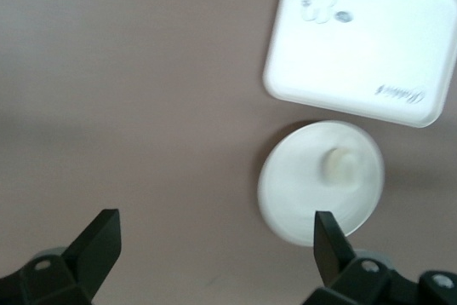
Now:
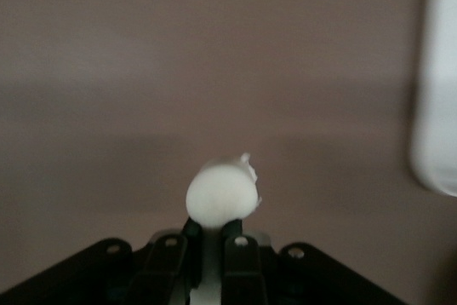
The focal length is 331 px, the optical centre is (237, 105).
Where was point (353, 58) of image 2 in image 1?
[240, 17]
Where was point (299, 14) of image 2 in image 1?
out of view
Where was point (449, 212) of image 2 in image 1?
[282, 110]
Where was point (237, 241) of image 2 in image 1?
on the gripper
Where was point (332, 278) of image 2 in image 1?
on the gripper
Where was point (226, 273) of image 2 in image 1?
on the gripper
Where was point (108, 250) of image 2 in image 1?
on the gripper
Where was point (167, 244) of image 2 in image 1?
on the gripper
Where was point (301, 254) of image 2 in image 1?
on the gripper
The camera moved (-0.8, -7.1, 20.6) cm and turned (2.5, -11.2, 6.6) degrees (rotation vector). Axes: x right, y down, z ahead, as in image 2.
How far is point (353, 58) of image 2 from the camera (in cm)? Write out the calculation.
Same point in image 1: (240, 17)
Lens distortion: small
Without the rotation = (240, 17) rotated by (-2.5, 11.2, -6.6) degrees = (296, 27)
Disparity in x = 296 - 353 = -57 px
Pixels from centre = 296 - 237 = 59 px
Depth = (focal length · move right - pixels from centre · move ahead) / disparity = (331 · (-0.8) - 59 · 20.6) / (-57) = (-264.8 - 1215.4) / (-57) = -1480.2 / (-57) = 26.0 cm
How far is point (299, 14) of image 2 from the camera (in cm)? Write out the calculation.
Same point in image 1: out of view, so can't triangulate
Depth ≈ 25.4 cm
